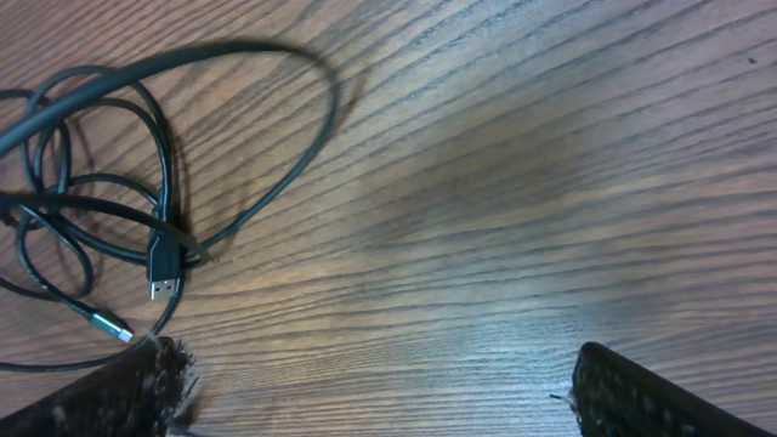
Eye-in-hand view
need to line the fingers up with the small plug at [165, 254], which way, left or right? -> It's left for the small plug at [165, 254].
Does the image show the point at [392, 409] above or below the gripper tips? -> In the image, the point at [392, 409] is below the gripper tips.
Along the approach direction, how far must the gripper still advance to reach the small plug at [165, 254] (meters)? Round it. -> Estimated 0.13 m.
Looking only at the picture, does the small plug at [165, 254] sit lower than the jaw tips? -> No.
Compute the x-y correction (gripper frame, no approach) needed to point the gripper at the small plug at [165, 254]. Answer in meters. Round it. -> Shift 0.13 m left and 0.05 m down.
